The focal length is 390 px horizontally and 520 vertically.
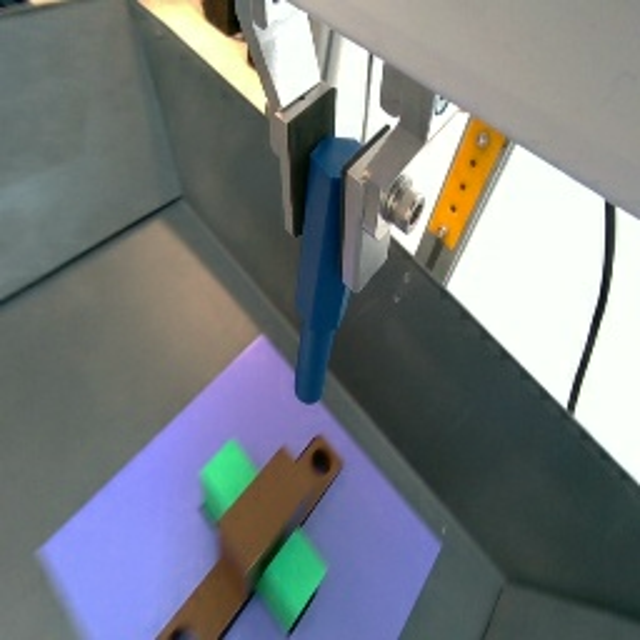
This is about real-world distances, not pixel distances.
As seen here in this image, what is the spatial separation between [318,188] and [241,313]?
361 mm

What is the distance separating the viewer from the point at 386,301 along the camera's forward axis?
15.80 inches

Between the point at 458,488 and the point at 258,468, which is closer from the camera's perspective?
the point at 258,468

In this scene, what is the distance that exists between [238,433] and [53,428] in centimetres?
18.9

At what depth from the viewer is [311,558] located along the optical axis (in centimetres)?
26.8

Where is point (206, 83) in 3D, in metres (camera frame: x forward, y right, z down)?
(0.473, -0.130, -0.216)

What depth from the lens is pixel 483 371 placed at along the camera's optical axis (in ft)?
1.172

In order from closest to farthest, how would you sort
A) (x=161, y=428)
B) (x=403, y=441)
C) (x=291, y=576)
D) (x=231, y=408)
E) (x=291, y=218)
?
(x=291, y=218)
(x=291, y=576)
(x=231, y=408)
(x=161, y=428)
(x=403, y=441)

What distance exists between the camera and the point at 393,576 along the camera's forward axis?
324 millimetres

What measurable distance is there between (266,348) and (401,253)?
0.504 ft

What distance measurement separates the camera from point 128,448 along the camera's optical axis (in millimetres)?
386

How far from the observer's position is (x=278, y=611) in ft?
0.914

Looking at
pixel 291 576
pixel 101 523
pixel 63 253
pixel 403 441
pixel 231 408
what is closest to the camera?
pixel 291 576

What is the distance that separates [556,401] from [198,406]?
0.312 m

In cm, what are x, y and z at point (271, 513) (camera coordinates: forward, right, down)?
(25.2, -2.7, 9.4)

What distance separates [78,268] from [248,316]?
0.211 m

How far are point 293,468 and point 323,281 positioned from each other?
5.65 inches

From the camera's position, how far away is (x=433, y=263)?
40.9 cm

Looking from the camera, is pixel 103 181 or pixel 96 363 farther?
pixel 103 181

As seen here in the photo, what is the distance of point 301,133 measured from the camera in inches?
5.29

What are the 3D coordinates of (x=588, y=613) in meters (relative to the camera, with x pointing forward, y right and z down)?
(0.334, 0.238, 0.191)

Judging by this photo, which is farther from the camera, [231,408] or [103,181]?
[103,181]

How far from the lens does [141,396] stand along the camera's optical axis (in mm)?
413
